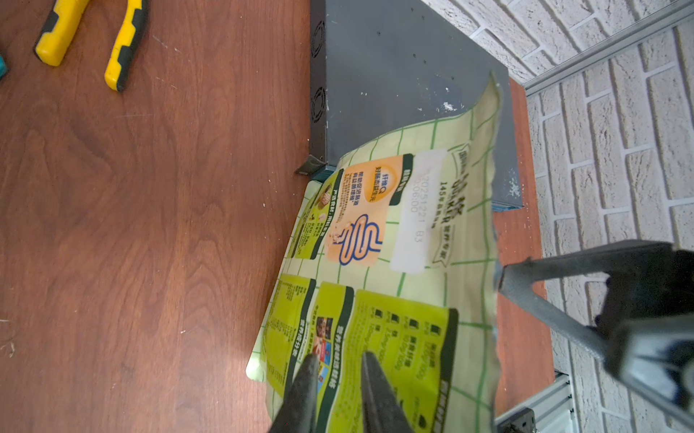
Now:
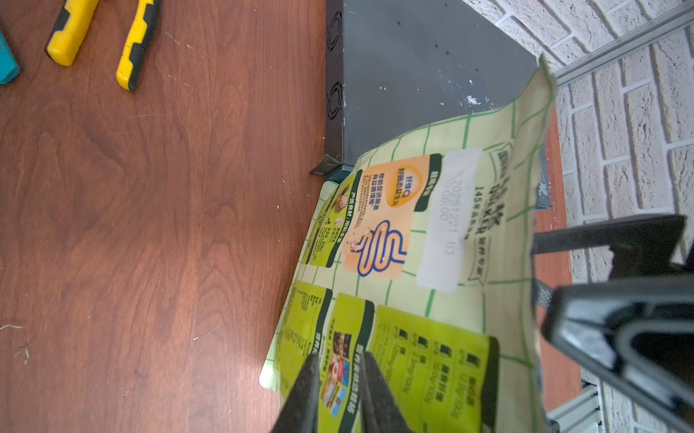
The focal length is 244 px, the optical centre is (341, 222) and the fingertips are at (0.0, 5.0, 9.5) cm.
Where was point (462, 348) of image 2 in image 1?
[427, 320]
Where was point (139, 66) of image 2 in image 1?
[127, 68]
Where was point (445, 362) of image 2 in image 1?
[413, 334]
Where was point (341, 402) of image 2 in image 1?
[323, 379]
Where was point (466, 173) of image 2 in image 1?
[433, 170]
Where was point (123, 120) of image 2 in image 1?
[111, 120]
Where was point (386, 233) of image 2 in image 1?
[364, 225]
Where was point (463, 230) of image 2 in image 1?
[430, 219]
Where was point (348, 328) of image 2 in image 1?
[330, 312]
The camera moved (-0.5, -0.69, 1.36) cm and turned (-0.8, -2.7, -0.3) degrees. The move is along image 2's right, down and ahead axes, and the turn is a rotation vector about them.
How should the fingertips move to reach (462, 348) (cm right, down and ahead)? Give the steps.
In image 1: (427, 320)
Lens distortion: small
Without the rotation = (427, 320) rotated by (0.8, 2.7, 0.3) degrees = (439, 318)
Shift in y = 318 - 348 = -30 px
Pixels from centre = 318 - 222 = 96 px
Depth = (focal length * move down - pixels from centre * move ahead) / shift = (244 * (-0.69) - 96 * 1.36) / (-30) = (-168.36 - 130.56) / (-30) = -298.92 / (-30) = 10.0 cm
Right of the camera ≈ 4.9 cm
Down from the camera ≈ 4.8 cm
From the fingertips = (right, down, depth) - fingertips = (4.9, 4.8, 10.0) - (0.0, 5.0, 9.5) = (4.9, -0.2, 0.5) cm
Would the fingertips close on that exact spot? maybe
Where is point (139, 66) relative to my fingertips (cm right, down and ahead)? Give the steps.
In image 1: (127, 68)
Lens distortion: small
Without the rotation = (127, 68) rotated by (0.8, 2.7, 0.3) degrees = (146, 68)
Shift in x = 146 - 139 = 7 px, too small to triangulate
Depth ≈ 20.1 cm
Right of the camera ≈ -16.7 cm
Down from the camera ≈ -12.2 cm
From the fingertips = (right, down, depth) - fingertips = (-16.7, -12.2, 20.1) - (0.0, 5.0, 9.5) = (-16.7, -17.2, 10.6) cm
Would the fingertips close on that exact spot? no
